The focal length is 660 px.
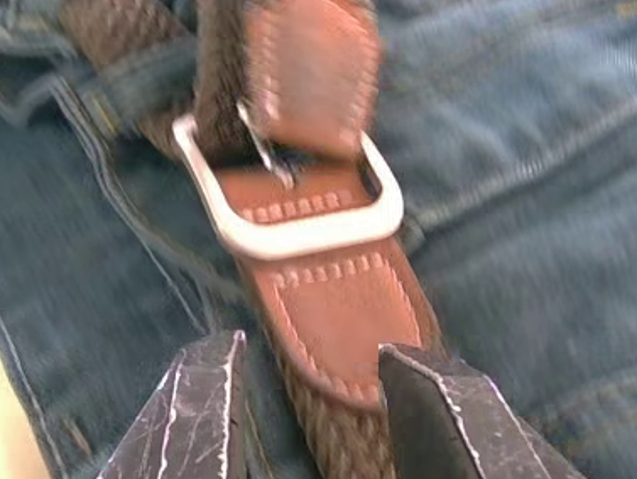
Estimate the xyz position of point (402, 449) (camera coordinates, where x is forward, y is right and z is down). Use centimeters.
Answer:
(8.6, 1.1, 2.7)

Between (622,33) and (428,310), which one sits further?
(622,33)

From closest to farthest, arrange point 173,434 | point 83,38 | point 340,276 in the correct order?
point 173,434 → point 340,276 → point 83,38

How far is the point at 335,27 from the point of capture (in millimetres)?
137

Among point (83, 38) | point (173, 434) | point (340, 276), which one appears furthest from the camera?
point (83, 38)

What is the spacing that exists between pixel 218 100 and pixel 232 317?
0.144ft

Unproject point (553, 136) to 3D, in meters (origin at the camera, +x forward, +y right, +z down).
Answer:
(0.158, 0.054, -0.023)

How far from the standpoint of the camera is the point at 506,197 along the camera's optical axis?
5.86 inches

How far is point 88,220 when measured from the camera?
152 mm

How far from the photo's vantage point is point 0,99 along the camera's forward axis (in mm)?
162

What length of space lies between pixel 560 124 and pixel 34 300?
12.6 cm

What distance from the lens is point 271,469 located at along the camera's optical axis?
112mm

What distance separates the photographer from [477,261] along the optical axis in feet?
0.458

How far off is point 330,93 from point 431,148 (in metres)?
0.032

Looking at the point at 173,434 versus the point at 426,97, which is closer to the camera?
the point at 173,434

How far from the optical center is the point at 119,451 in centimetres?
6.7

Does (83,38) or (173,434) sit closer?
(173,434)

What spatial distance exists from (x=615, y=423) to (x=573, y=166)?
61 mm

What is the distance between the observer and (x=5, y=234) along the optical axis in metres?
0.149

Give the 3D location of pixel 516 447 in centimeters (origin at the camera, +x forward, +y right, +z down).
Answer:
(6.9, 2.1, 2.2)

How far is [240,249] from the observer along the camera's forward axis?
12.1 cm

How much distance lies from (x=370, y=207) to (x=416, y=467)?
0.062 meters

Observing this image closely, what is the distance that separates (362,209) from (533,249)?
1.49 inches
